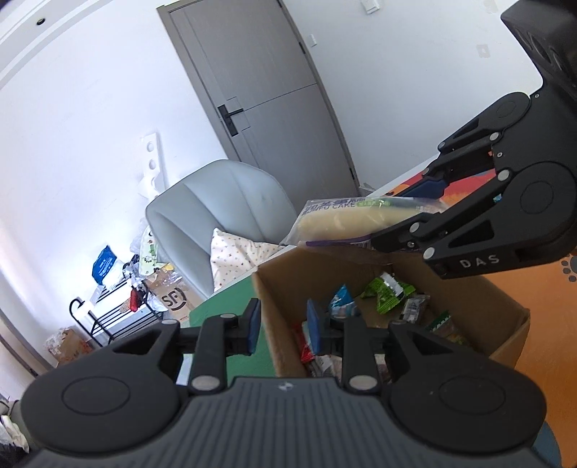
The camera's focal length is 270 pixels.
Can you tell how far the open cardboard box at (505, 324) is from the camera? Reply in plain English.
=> The picture puts the open cardboard box at (505, 324) at a depth of 0.4 ft.
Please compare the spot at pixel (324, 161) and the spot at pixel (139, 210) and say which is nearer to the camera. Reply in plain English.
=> Of the spot at pixel (324, 161) and the spot at pixel (139, 210), nearest the camera position is the spot at pixel (139, 210).
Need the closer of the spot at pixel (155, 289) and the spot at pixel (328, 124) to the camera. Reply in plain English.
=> In this photo, of the spot at pixel (155, 289) and the spot at pixel (328, 124), the one closer to the camera is the spot at pixel (155, 289).
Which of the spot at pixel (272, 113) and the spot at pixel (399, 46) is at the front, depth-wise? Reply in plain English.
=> In this photo, of the spot at pixel (272, 113) and the spot at pixel (399, 46), the one closer to the camera is the spot at pixel (399, 46).
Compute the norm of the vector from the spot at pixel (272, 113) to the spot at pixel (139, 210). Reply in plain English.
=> From the spot at pixel (272, 113) to the spot at pixel (139, 210) it is 3.8 ft.
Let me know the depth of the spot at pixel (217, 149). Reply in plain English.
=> Relative to the camera, the spot at pixel (217, 149) sits at a depth of 5.7 ft.
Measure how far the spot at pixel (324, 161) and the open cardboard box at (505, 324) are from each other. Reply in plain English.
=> From the spot at pixel (324, 161) to the open cardboard box at (505, 324) it is 6.7 ft.
